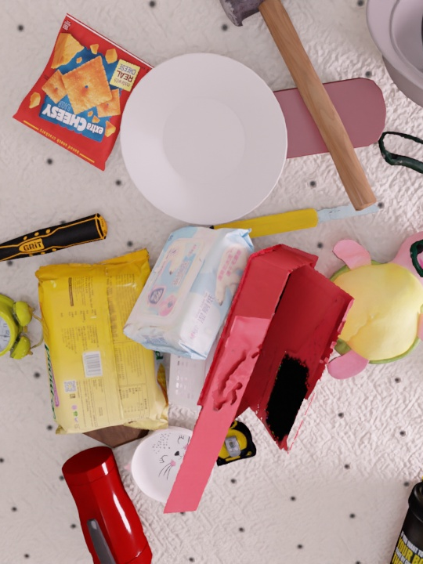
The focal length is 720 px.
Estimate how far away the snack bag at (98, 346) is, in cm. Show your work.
Edges: (91, 263), (112, 427)
Physical size ≈ 21.8 cm
Size in pixels = √((112 − 91)² + (427 − 263)²) = 165 px
Distance = focal length × physical size / size in pixels = 720 × 21.8 / 165 = 95.1 cm
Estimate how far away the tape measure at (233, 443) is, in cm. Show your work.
Edges: (234, 420), (234, 461)
Physical size ≈ 5.8 cm
Size in pixels = 461 − 420 = 41 px
Distance = focal length × physical size / size in pixels = 720 × 5.8 / 41 = 101.9 cm
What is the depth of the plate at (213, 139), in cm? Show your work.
Edges: (202, 53), (202, 224)
Physical size ≈ 21.1 cm
Size in pixels = 224 − 53 = 171 px
Distance = focal length × physical size / size in pixels = 720 × 21.1 / 171 = 88.8 cm
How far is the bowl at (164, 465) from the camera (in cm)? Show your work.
Edges: (179, 426), (151, 498)
Physical size ≈ 11.0 cm
Size in pixels = √((179 − 151)² + (498 − 426)²) = 77 px
Distance = focal length × physical size / size in pixels = 720 × 11.0 / 77 = 102.9 cm
